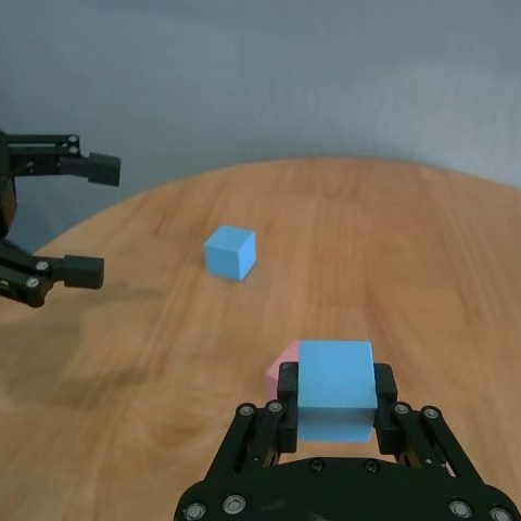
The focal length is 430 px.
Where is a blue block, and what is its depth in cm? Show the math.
Position in the image: (338, 396)
Opposite edges: (337, 341), (337, 441)
Size in pixels = 441 - 341 = 100 px
Physical size ≈ 3.8 cm
Depth = focal length × physical size / size in pixels = 430 × 3.8 / 100 = 16.3 cm
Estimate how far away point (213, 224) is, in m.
0.41
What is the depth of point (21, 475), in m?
0.22
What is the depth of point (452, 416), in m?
0.26
